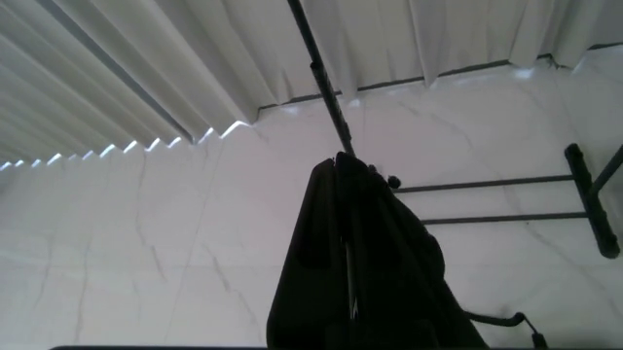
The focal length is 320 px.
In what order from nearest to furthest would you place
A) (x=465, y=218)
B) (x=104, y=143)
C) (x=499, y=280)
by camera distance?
(x=499, y=280), (x=465, y=218), (x=104, y=143)

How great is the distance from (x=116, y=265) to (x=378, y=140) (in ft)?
4.669

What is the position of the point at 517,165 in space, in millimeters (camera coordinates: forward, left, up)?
(1188, -780, 42)

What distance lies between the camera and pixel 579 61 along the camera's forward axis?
132.4 centimetres

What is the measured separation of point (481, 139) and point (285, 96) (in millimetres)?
984

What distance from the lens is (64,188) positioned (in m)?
2.027

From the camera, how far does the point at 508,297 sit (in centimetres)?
98.3

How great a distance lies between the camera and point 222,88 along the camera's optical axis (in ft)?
5.146

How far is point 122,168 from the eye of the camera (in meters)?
1.938

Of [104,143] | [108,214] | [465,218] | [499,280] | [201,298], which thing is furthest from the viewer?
[104,143]

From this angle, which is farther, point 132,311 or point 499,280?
point 132,311

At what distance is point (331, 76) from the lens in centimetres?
153.9

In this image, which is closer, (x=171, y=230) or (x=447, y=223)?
(x=447, y=223)

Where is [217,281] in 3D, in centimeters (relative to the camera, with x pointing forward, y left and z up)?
(134.1, 39.5, -44.6)

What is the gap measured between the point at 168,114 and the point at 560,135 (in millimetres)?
1804

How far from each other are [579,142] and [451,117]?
460 millimetres

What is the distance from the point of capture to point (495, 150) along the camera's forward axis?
1248mm

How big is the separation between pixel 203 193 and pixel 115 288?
59.9 cm

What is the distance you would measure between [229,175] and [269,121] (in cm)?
37.5

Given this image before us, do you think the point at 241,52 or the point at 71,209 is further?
the point at 71,209

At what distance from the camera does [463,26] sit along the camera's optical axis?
133.0cm

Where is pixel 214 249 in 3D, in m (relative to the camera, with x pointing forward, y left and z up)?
(1.434, 0.435, -0.330)

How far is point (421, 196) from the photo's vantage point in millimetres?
1248
